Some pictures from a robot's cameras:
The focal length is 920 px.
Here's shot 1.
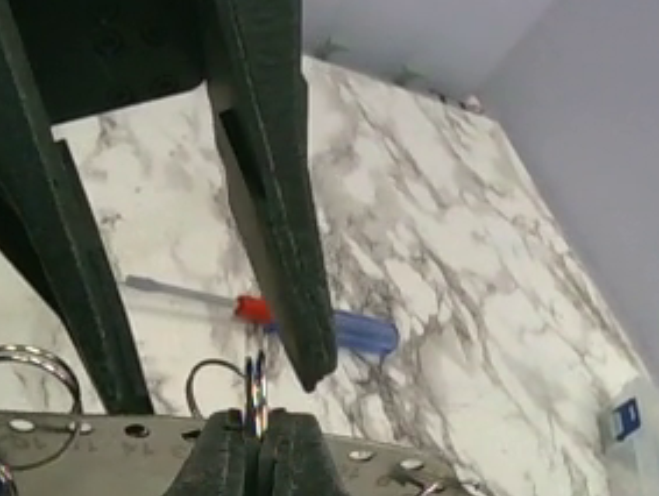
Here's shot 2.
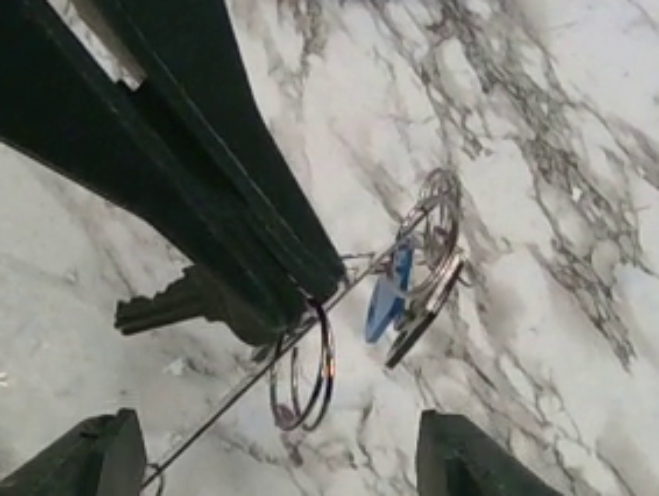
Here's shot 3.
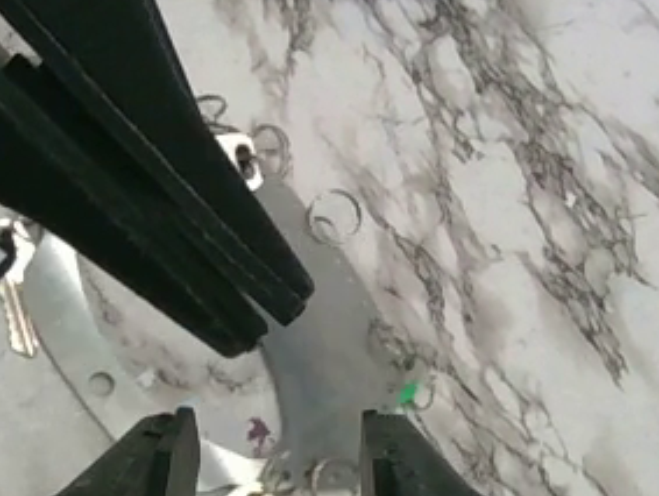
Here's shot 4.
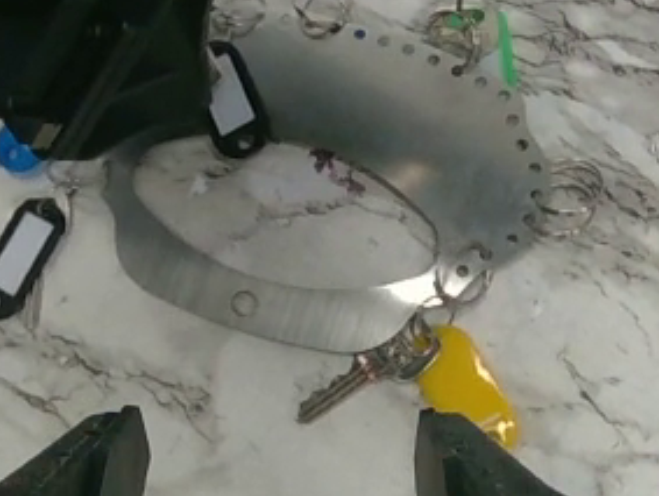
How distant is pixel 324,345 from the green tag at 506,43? 0.127 metres
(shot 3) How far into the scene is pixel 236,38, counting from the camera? 0.409 metres
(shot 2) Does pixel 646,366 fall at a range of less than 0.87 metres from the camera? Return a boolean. True
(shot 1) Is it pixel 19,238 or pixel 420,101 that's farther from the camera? Pixel 420,101
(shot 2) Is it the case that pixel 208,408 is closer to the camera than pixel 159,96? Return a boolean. False
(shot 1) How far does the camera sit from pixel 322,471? 0.110 metres
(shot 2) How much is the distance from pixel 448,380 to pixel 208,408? 0.105 metres
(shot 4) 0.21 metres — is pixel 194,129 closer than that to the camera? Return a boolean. False
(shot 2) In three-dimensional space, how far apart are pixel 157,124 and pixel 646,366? 0.356 metres
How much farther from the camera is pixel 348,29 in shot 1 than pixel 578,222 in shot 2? 0.457 metres
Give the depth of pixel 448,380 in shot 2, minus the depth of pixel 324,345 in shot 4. 0.076 metres
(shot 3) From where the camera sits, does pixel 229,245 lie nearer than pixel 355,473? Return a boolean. True
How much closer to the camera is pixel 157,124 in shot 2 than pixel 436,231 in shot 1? 0.635 metres
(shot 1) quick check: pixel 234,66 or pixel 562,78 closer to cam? Pixel 234,66
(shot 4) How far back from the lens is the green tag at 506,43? 0.333 metres
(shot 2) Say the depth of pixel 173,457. 0.329 metres
